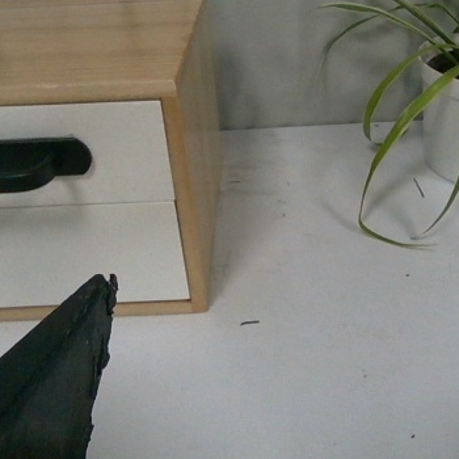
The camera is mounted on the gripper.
Figure out the distance from the fingertips to the drawer at (29, 257). Measure in m. Answer: 0.356 m.
